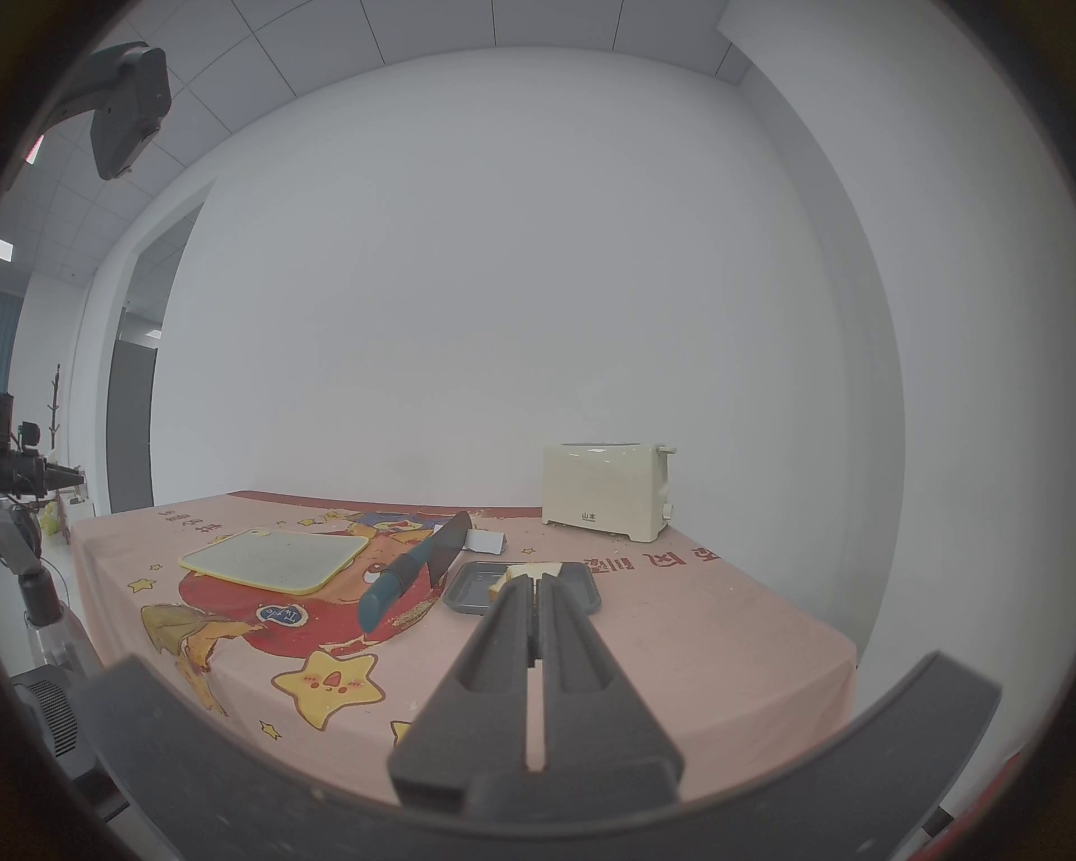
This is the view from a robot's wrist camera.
Query: The cream toaster: how wide?
Result: Close to 0.15 meters.
Query: Give me the range from the camera to the cream toaster.
Result: 0.50 meters, roughly.
Query: Estimate the physical length of the cream toaster from the picture.
Result: 0.23 meters.
